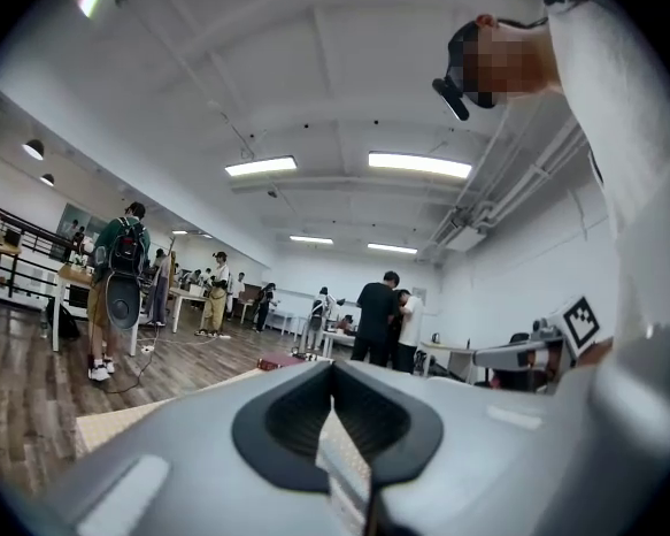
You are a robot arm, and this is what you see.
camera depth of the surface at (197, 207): 276.1 cm
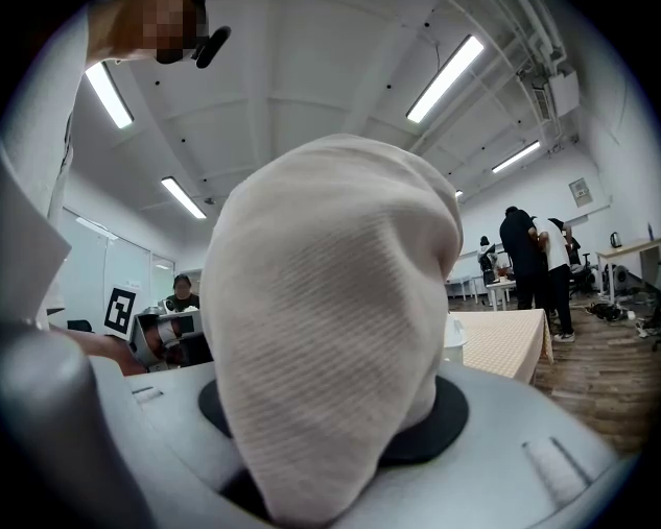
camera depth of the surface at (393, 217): 6.9 cm
